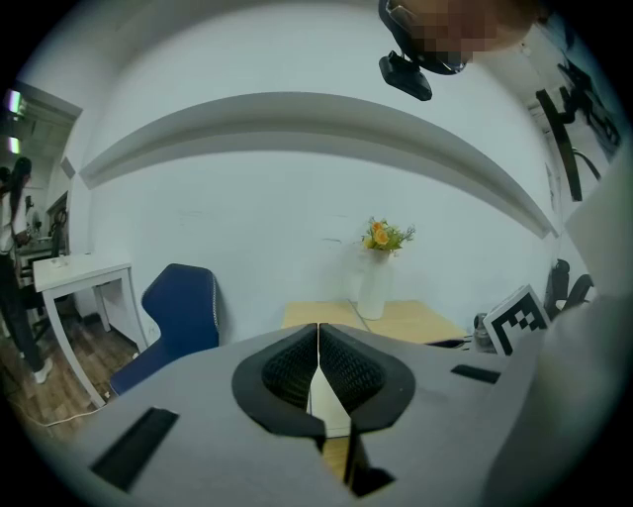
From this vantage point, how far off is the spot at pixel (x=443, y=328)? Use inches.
14.8

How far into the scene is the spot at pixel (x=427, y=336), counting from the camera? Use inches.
13.7

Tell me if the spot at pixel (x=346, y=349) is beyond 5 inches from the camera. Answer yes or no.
No

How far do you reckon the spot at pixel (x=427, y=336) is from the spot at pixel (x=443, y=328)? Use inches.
3.9

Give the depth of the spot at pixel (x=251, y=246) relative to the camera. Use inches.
21.8

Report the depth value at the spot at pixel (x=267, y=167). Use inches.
20.5

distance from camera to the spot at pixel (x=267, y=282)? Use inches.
22.6

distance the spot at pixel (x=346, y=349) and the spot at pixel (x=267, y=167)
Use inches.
24.5

